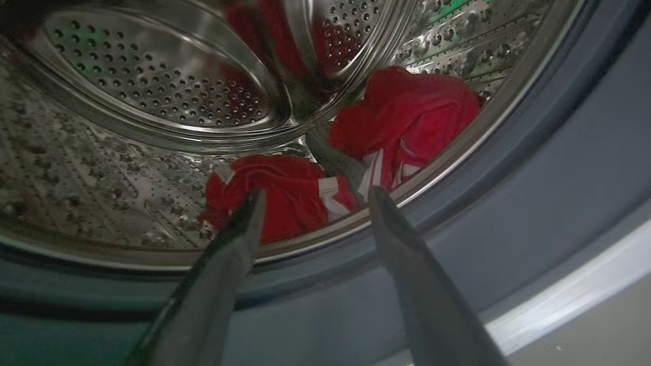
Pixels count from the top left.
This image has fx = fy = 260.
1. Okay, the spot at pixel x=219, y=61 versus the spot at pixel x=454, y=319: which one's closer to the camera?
Checking the spot at pixel x=219, y=61 against the spot at pixel x=454, y=319, the one with less depth is the spot at pixel x=454, y=319.
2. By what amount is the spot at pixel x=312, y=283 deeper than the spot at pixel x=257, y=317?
Taking the spot at pixel x=257, y=317 as the reference, the spot at pixel x=312, y=283 is farther away by 0.025 meters.
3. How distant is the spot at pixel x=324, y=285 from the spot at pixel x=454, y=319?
The direct distance between the spot at pixel x=454, y=319 and the spot at pixel x=324, y=285 works out to 0.139 meters.
